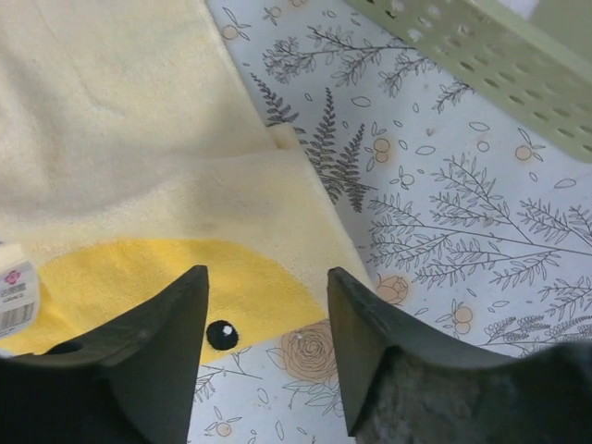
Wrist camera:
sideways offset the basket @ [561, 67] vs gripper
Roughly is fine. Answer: 11 cm to the right
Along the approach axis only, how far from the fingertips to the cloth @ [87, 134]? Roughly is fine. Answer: ~11 cm
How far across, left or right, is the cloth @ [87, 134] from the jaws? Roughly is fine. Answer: 11 cm to the left
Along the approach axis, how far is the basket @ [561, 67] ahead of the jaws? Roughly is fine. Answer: ~5 cm
